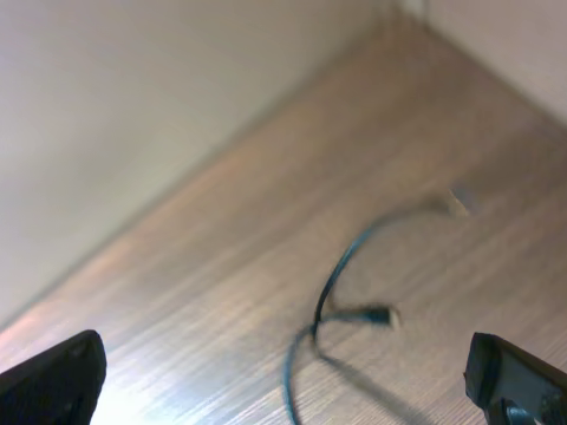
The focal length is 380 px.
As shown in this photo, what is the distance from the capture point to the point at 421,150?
381mm

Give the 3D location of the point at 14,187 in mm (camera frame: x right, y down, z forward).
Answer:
(-235, -22, 337)

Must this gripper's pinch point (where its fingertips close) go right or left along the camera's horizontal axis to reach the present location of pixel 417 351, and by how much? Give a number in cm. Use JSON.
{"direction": "right", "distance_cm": 11.4}

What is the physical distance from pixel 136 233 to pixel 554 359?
16.62 inches

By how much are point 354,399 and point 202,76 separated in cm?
32.3

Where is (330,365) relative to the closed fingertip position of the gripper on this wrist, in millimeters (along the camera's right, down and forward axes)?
(40, 103, 248)

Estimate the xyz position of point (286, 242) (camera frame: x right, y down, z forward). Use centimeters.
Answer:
(0.3, 3.1, 39.0)

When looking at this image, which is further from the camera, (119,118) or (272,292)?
(272,292)

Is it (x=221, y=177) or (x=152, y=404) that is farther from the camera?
(x=221, y=177)

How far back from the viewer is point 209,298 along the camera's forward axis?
394 millimetres

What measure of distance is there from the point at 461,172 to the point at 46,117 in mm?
365

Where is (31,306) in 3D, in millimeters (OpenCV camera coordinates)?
(-296, 110, 452)

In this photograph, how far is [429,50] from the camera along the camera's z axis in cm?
41.2

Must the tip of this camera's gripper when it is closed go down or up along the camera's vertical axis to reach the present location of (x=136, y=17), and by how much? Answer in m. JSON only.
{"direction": "up", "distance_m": 0.180}

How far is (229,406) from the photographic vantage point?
35.5 centimetres

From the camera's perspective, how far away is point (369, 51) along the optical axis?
1.423 feet

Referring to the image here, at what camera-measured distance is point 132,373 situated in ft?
1.285

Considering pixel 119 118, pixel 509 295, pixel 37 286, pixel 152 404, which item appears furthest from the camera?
pixel 37 286

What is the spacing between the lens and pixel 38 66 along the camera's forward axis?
0.272 meters

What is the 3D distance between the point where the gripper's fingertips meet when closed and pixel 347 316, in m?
0.269

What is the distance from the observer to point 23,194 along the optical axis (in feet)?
1.137

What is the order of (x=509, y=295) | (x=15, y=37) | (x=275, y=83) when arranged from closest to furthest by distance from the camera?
(x=15, y=37), (x=509, y=295), (x=275, y=83)

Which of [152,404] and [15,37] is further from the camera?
[152,404]

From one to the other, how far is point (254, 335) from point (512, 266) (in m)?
0.241

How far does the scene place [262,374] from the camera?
0.356m

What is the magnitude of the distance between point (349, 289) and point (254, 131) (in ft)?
0.684

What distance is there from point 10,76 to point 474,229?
38.8cm
